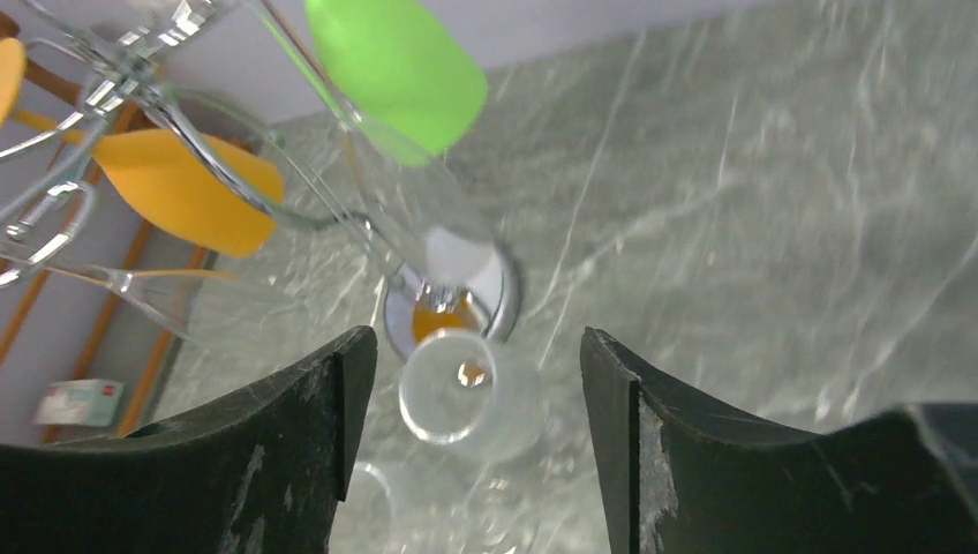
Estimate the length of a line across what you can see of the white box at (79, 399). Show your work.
True size ~ 6.0 cm
Endpoints: (78, 425), (80, 379)
Size in pixels = sqrt((80 - 78)**2 + (425 - 379)**2) = 46 px
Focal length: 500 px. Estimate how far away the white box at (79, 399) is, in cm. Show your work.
Distance from the camera = focal length * true size / size in pixels = 500 * 6.0 / 46 = 65.2 cm
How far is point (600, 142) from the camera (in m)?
0.496
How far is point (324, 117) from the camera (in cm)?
72.1
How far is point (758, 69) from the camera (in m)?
0.451
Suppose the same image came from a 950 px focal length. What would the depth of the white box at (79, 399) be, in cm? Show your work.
Distance from the camera = focal length * true size / size in pixels = 950 * 6.0 / 46 = 123.9 cm
